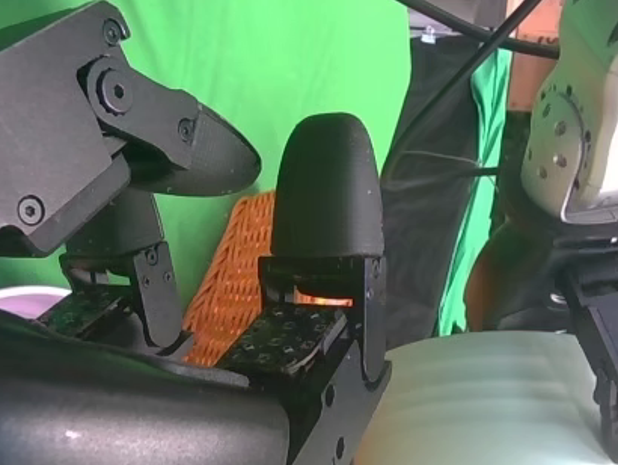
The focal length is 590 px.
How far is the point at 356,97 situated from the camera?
652 millimetres

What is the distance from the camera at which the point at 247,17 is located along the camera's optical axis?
15.95 inches

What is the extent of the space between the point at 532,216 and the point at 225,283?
0.646 feet

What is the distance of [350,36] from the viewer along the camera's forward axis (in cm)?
60.7

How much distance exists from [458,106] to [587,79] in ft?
3.418

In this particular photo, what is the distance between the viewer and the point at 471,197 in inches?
44.75

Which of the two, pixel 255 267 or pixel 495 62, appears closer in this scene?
pixel 255 267

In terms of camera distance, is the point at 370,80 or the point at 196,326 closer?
the point at 196,326

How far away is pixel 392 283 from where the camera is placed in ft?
3.374

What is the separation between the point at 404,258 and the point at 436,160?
22.1 cm

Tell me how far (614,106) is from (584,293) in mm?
89

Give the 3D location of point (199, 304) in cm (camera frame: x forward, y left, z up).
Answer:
(37.1, 7.0, -4.6)

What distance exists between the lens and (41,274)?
253mm

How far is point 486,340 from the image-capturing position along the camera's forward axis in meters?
0.279

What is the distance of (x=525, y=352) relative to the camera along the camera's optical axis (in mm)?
271

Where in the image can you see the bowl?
(516, 455)

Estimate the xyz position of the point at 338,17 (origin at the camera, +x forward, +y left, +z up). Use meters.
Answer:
(0.567, -0.028, 0.203)

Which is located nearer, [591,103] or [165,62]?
[591,103]
